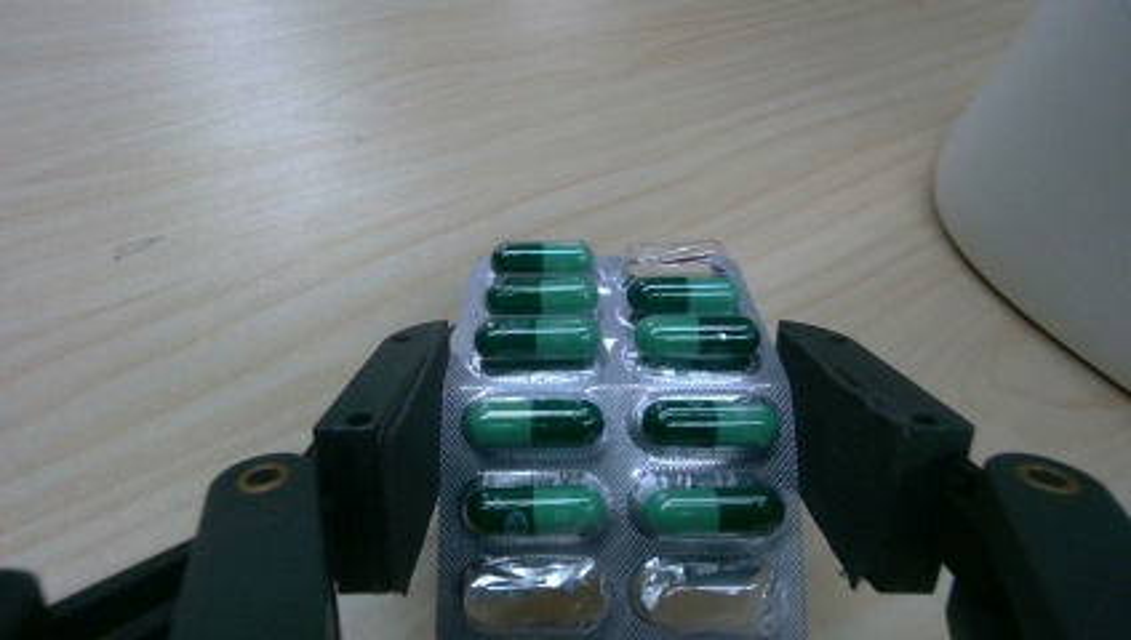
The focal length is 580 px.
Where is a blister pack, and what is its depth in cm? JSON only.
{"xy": [622, 502], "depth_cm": 7.5}
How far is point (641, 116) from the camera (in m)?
0.20
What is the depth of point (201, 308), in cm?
14.0
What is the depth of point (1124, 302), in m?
0.14
